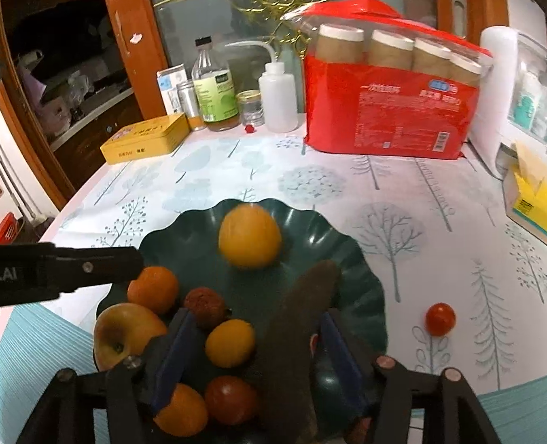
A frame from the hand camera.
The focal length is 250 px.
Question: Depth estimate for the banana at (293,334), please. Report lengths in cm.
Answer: 14.6 cm.

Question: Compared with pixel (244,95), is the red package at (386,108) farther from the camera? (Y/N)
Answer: N.

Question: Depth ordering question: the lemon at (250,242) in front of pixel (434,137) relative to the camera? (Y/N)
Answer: Y.

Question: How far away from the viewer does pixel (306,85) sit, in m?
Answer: 0.298 m.

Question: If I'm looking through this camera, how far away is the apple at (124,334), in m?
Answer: 0.125 m.

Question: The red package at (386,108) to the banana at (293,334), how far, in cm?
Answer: 30.2 cm.

